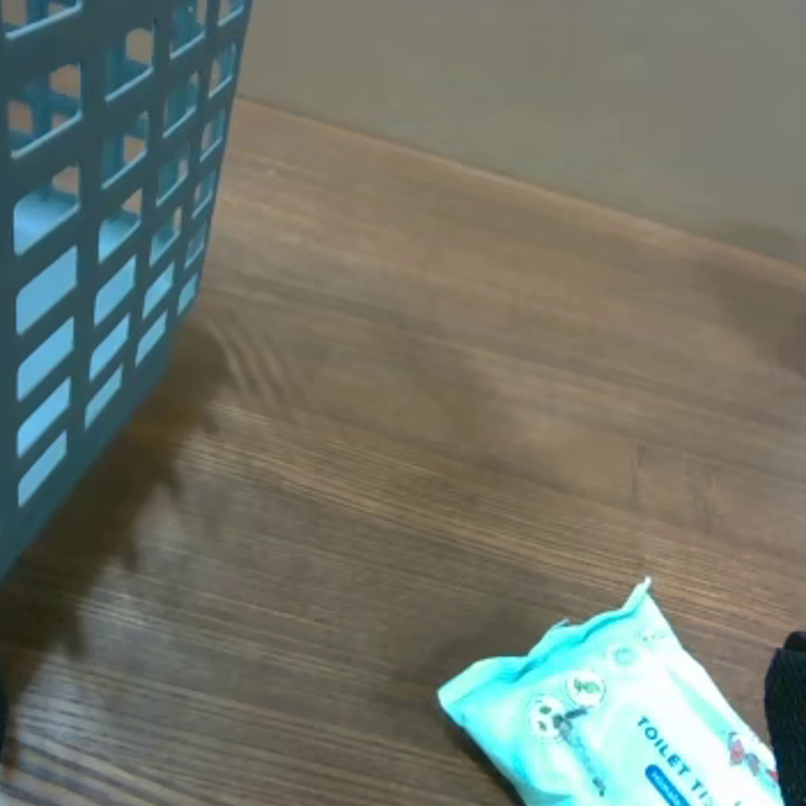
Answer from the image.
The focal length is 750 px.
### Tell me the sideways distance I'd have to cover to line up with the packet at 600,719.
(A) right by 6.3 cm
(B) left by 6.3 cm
A

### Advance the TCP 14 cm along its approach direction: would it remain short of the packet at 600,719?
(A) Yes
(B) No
B

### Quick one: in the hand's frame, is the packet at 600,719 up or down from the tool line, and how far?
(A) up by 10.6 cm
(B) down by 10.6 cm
B

